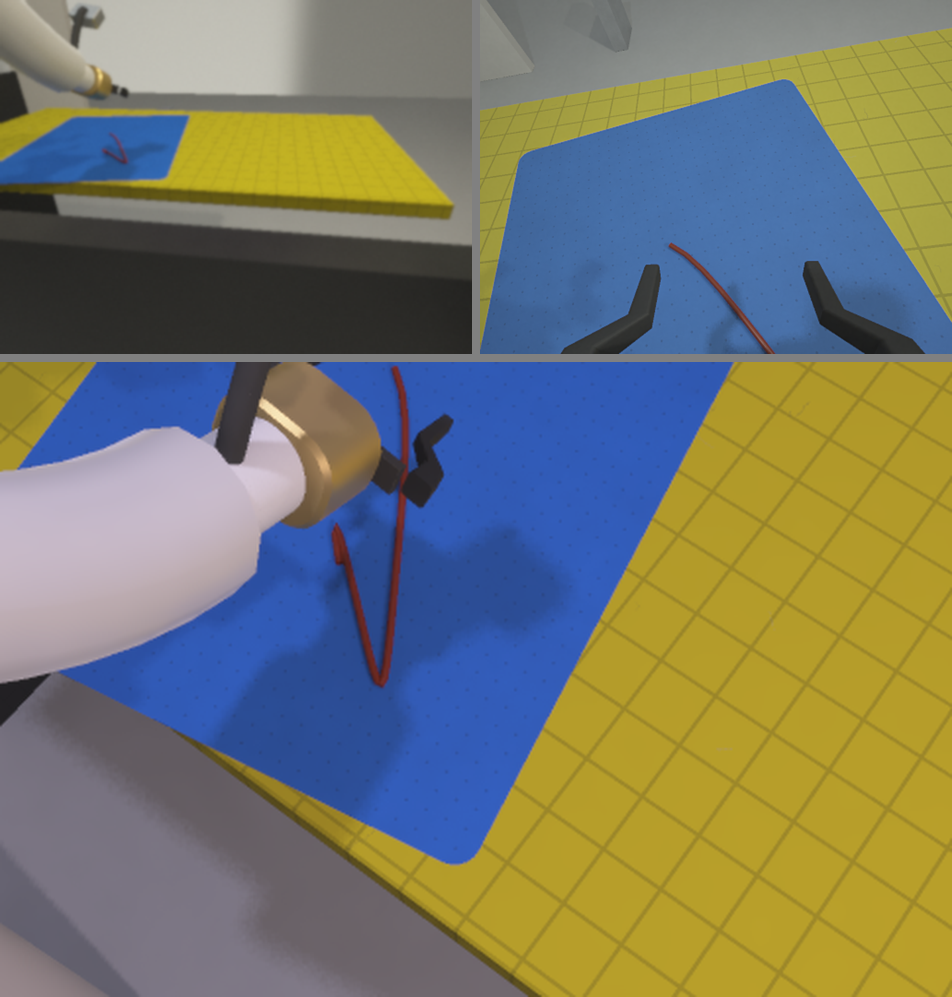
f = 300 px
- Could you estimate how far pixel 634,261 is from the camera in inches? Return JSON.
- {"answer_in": 10.7}
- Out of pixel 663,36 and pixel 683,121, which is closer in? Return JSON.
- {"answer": "pixel 683,121"}
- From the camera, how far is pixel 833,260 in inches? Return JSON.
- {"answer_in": 9.7}
